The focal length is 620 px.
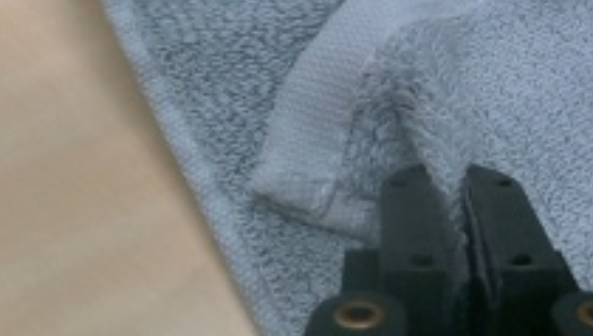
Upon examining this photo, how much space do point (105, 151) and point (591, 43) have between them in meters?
0.112

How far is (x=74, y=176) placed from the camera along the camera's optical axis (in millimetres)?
124

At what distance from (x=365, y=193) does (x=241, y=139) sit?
0.025 meters

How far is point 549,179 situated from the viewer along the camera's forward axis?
0.367ft

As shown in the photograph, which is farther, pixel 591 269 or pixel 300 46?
pixel 300 46

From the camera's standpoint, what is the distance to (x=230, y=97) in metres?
0.117

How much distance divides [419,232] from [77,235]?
0.066 meters

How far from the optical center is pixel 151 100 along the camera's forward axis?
0.113 m

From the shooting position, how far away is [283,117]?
11.5cm

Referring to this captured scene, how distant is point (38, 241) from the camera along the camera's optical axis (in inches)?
4.60

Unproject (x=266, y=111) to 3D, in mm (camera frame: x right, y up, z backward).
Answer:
(-5, 11, -118)

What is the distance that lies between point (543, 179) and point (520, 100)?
0.86 inches

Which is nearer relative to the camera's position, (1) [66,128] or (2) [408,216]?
(2) [408,216]

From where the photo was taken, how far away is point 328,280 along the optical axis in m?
0.095

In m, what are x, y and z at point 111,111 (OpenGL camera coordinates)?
(-0.034, 0.010, -0.120)

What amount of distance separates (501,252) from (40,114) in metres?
0.097

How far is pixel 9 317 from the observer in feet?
0.360

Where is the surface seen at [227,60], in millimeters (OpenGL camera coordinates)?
(-13, 21, -122)

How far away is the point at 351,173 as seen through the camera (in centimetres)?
10.5

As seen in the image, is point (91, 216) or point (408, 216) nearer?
point (408, 216)

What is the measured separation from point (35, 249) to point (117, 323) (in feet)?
0.068
